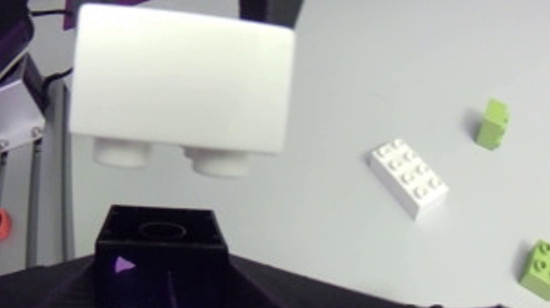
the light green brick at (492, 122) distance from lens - 32.5 cm
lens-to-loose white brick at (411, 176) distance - 30.7 cm
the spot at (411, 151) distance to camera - 32.6 cm
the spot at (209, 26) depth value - 7.3 cm
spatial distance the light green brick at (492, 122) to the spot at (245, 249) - 23.5 cm
